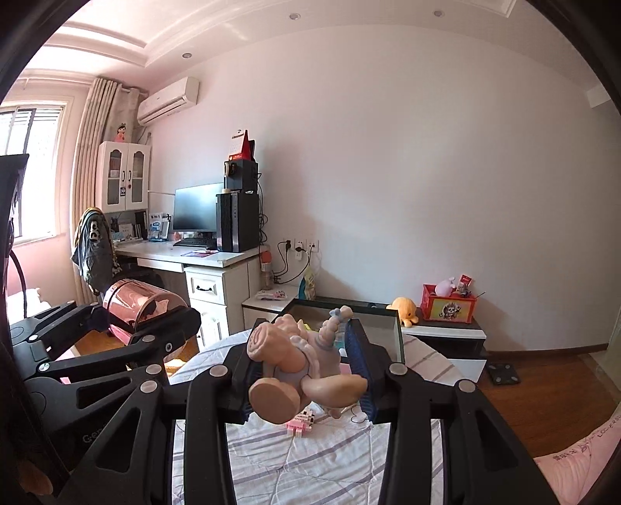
the surface at <448, 208> depth estimate (metres) = 1.30
the surface at <434, 196> distance to camera (metres) = 1.31
relative depth the surface at <207, 108> wrt the surface at <333, 424> (metres) = 1.36
camera distance difference the surface at <212, 166> vs the surface at <412, 211> (metres) = 0.36
